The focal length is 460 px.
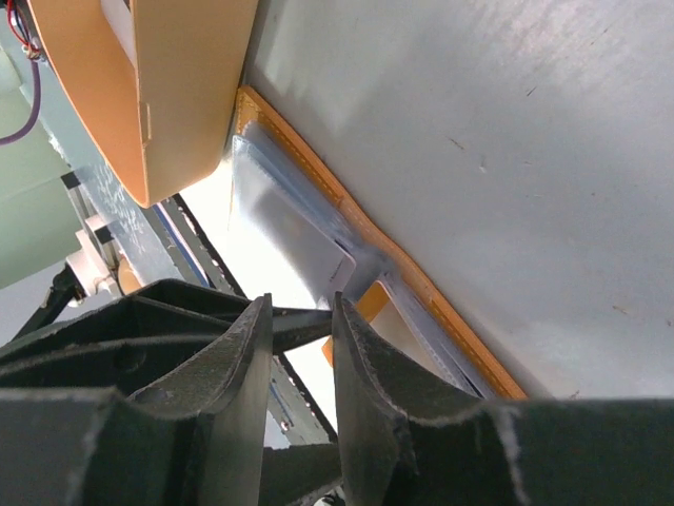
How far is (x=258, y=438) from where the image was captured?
0.104 m

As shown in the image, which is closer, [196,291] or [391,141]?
[391,141]

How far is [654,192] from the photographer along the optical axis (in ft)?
0.258

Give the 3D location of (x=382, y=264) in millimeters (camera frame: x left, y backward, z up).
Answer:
(-14, -144, -3)

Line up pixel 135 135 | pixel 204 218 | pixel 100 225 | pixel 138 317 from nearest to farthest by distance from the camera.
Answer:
pixel 138 317
pixel 135 135
pixel 204 218
pixel 100 225

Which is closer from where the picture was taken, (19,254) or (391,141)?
(391,141)

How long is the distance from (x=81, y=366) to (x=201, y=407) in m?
0.077

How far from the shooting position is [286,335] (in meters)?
0.159

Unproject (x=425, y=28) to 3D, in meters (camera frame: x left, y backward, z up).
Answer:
(-0.018, -0.096, 0.047)

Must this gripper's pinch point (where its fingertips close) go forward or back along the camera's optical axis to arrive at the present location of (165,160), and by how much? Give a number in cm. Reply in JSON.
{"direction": "forward", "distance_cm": 2.1}

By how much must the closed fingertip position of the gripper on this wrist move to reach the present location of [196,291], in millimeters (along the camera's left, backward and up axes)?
(46, -35, 1)

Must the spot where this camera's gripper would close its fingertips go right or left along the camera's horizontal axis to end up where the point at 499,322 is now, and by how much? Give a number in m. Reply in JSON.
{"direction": "right", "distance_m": 0.055}

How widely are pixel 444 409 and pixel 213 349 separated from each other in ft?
0.168

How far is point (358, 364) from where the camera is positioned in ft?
0.295

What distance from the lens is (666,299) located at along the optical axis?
8.7cm

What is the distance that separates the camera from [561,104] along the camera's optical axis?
8.3 cm

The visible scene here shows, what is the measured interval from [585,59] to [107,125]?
0.222m

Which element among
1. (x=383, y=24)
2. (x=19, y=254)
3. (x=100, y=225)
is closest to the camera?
(x=383, y=24)

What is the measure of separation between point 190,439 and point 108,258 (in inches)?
36.62

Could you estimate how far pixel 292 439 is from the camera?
0.394 metres

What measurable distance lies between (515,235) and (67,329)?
12.9cm

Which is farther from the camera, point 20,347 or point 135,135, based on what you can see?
point 135,135

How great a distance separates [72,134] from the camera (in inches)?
22.82

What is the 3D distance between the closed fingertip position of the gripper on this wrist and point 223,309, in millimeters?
49

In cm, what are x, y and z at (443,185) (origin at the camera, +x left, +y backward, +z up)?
(-2.6, -11.5, 1.7)

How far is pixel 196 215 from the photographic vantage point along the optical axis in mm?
307
